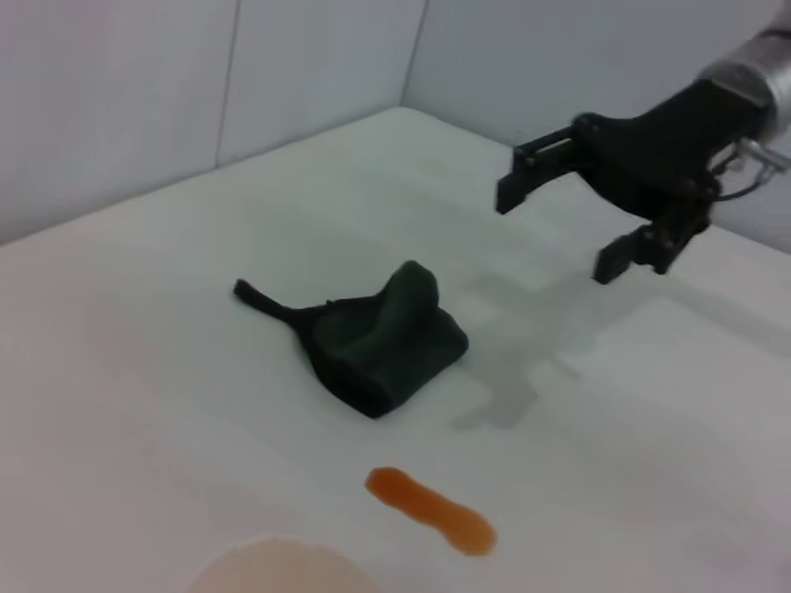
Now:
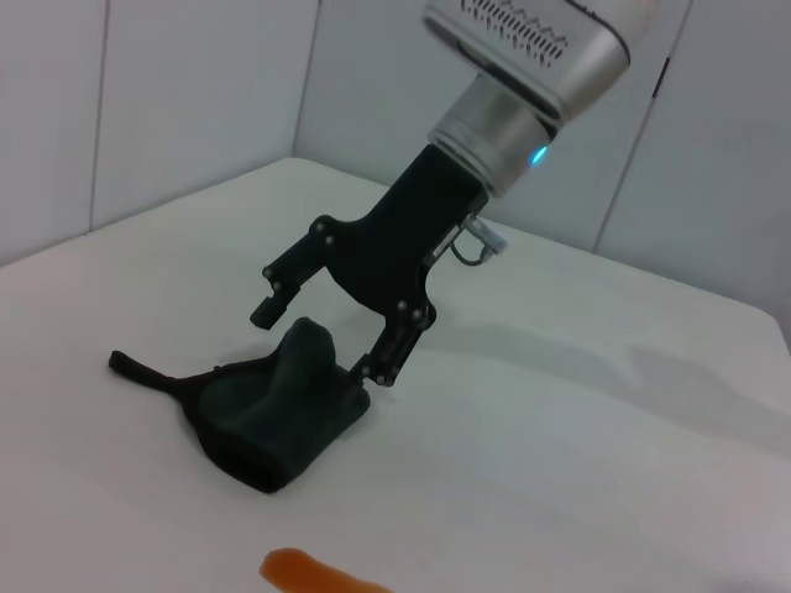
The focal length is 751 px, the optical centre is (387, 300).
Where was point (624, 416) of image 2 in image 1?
[722, 379]
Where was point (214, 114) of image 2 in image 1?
[332, 61]
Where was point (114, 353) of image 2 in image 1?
[238, 281]
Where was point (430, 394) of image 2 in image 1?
[527, 342]
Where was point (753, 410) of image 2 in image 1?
out of view
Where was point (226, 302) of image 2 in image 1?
[337, 242]
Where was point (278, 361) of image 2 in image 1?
[385, 299]
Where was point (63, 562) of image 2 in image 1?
[196, 459]
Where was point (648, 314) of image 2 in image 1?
[756, 280]
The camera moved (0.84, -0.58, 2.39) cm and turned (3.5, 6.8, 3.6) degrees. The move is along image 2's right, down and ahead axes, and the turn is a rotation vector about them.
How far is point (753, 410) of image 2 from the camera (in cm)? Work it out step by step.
In image 1: out of view, so can't triangulate
Estimated depth ≈ 61.6 cm
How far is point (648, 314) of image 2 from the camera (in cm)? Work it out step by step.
In image 1: (756, 280)
Lens distortion: small
Without the rotation = (756, 280) rotated by (-3.5, -6.8, -3.6) degrees = (650, 306)
Shift in y = 306 − 314 = -8 px, too small to triangulate
Estimated depth ≈ 74.7 cm
